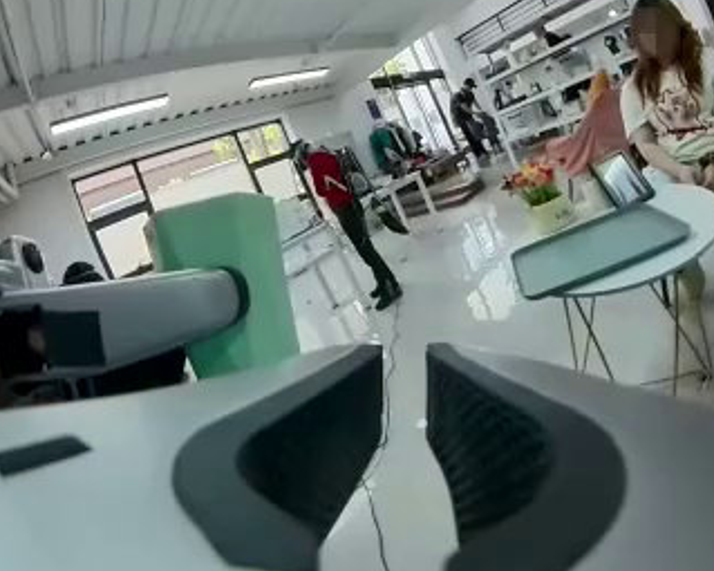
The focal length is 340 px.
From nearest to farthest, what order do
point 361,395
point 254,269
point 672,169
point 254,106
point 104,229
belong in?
1. point 361,395
2. point 254,269
3. point 672,169
4. point 104,229
5. point 254,106

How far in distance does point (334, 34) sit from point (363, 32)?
595 millimetres

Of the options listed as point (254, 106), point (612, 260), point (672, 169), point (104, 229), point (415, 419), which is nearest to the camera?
point (612, 260)

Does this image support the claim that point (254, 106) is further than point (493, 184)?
Yes

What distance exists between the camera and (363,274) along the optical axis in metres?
3.251

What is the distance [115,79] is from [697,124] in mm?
4069

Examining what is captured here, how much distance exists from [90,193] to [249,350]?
5418 mm

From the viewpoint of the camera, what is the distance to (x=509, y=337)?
5.269 ft

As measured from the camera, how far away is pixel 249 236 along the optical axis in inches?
5.98

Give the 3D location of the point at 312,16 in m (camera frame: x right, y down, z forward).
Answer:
(-0.571, -2.799, 2.857)

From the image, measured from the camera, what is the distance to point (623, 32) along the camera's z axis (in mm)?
2202

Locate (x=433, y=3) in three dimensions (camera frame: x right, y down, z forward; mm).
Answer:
(915, -3524, 3214)

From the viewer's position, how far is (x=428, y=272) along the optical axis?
282.7 centimetres

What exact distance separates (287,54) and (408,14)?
1727mm

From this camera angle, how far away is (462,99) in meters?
3.820

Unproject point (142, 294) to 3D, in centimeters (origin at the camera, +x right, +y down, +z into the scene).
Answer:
(-7.9, 0.7, 12.0)

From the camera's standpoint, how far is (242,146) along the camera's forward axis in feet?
15.378

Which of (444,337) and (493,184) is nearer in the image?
(444,337)

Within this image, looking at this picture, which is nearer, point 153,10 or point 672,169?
point 672,169

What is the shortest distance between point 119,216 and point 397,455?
473.0cm

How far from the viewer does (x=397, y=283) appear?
270.7 centimetres

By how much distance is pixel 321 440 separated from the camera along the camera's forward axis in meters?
0.091

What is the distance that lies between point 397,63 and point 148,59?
3308 mm
